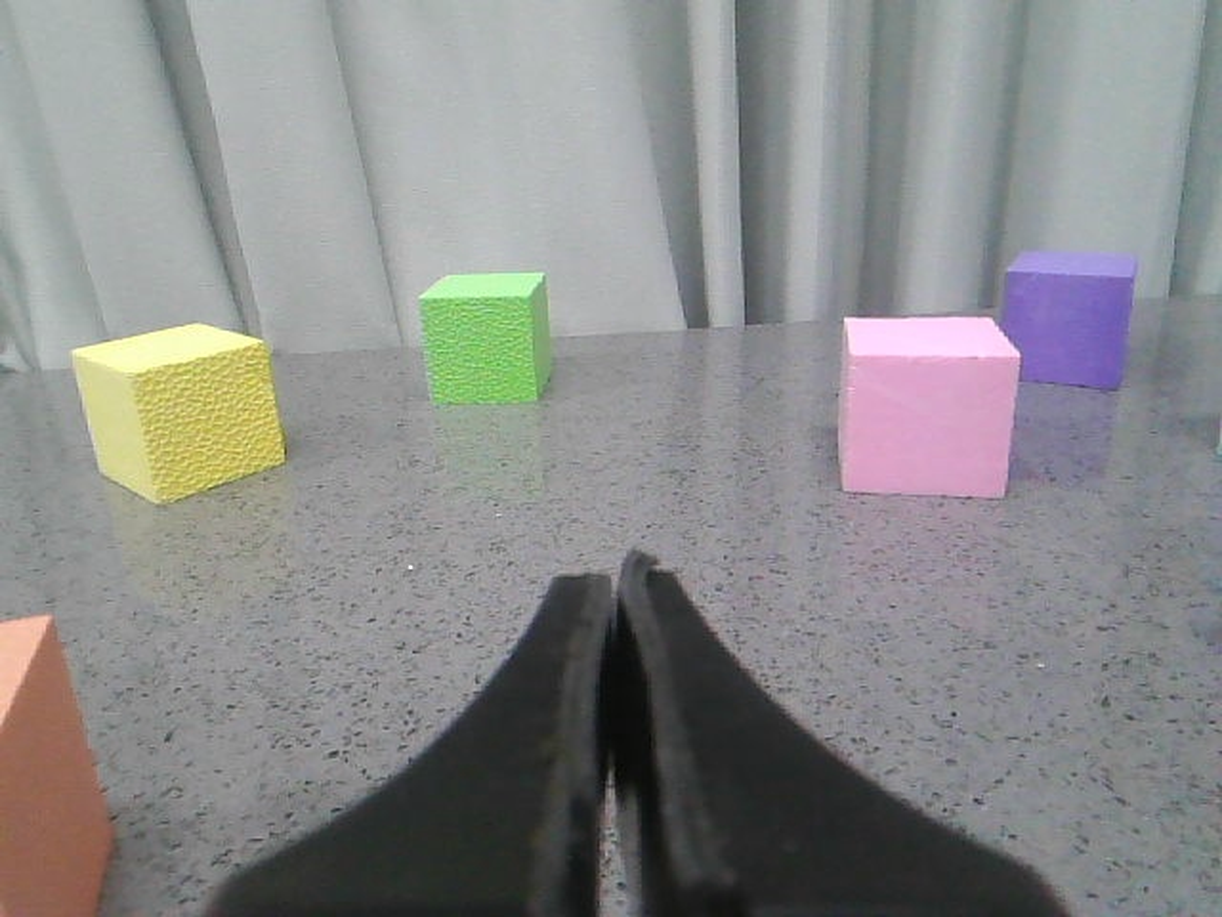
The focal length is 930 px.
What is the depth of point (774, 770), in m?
0.072
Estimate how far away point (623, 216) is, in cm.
62.5
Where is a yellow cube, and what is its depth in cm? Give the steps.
Pixel: (178, 405)
Edge pixels: (90, 432), (273, 393)
Apparent span = sqrt((273 - 90)^2 + (432 - 393)^2) = 187 px
True span: about 8.2 cm
Depth = focal length * true span / apparent span = 930 * 8.2 / 187 = 40.8 cm
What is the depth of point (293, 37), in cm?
56.4
